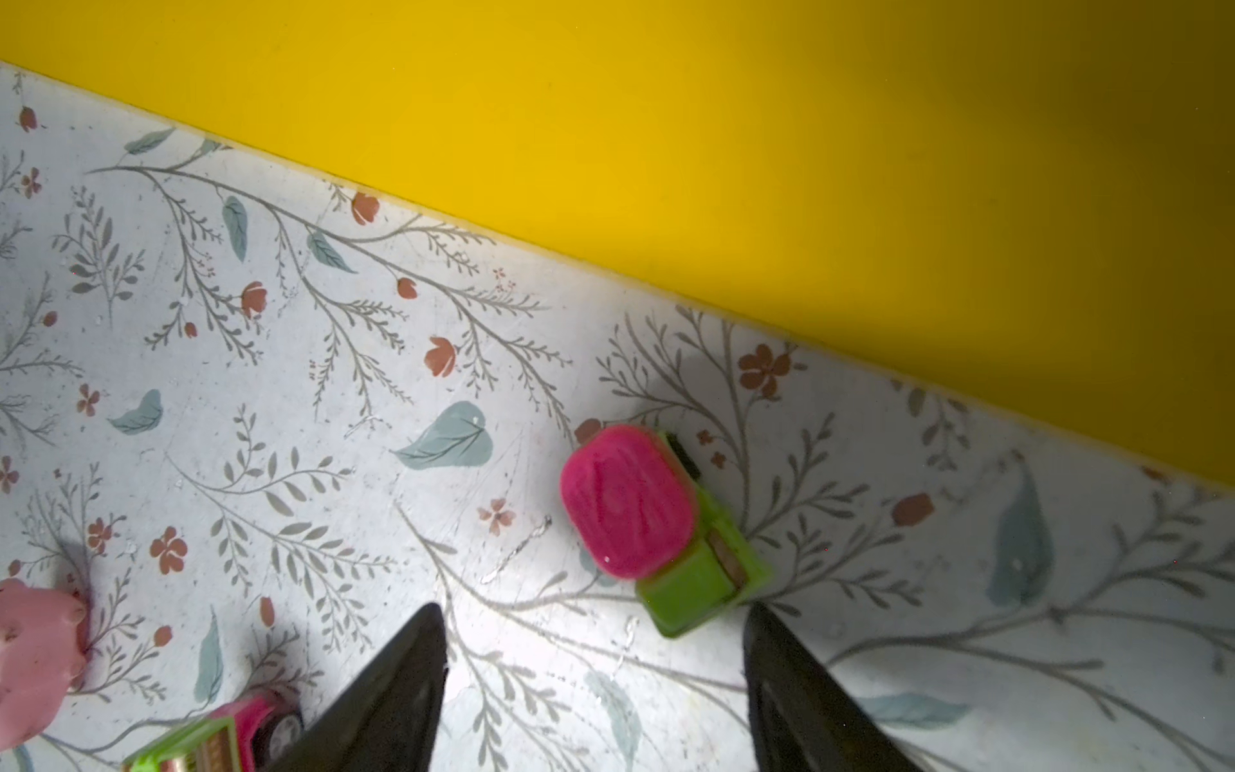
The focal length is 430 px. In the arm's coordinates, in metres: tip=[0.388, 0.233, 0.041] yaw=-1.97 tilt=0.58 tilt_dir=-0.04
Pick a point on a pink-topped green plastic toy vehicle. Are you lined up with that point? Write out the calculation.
Pink-topped green plastic toy vehicle: at (662, 537)
Where the gripper would land: (614, 571)
Gap right in the image ≈ 0.015 m
Gap up in the image ≈ 0.018 m
Image right, in the arm's axes = (cos(yaw), sin(yaw)) = (cos(-1.97), sin(-1.97)) = (-0.389, -0.921)
Image up, in the arm's axes = (-sin(yaw), cos(yaw)) = (0.921, -0.389)
Move = gap right × image right + gap up × image up = 0.015 × (-0.389, -0.921) + 0.018 × (0.921, -0.389) = (0.011, -0.021) m
New position = tip + move = (0.388, 0.233) + (0.011, -0.021) = (0.399, 0.212) m
Distance to move = √(0.011² + (-0.021)²) = 0.024 m
Lined up (within 0.02 m)? 0.024 ≥ 0.02, so no
